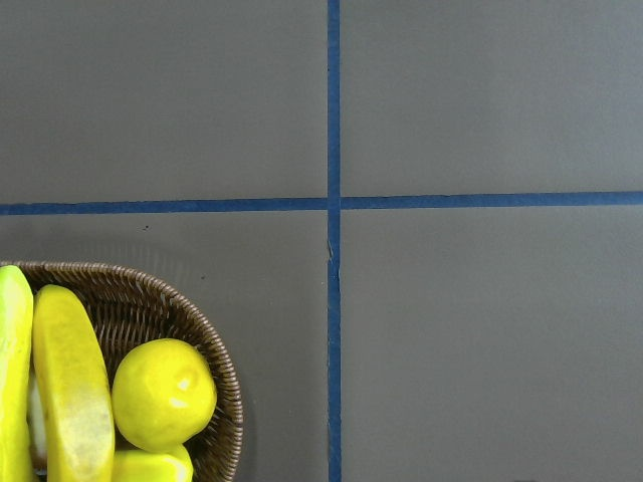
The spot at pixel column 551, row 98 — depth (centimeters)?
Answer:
36.0 cm.
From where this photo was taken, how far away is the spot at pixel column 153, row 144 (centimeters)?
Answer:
39.2 cm.
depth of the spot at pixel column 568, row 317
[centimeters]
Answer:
35.7 cm.
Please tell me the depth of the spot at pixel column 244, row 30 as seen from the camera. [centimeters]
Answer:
38.6 cm.
